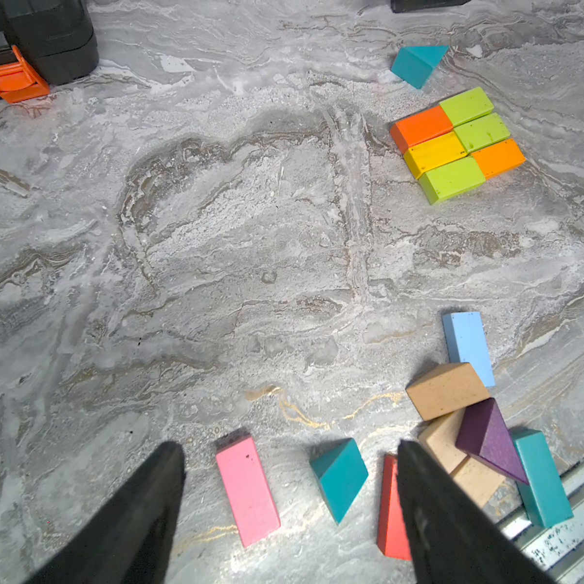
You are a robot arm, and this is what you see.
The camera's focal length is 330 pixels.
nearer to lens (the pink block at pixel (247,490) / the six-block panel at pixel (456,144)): pink block
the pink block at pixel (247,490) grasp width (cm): 3.0
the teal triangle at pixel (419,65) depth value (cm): 35.2
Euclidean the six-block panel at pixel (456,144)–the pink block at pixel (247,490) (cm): 35.4
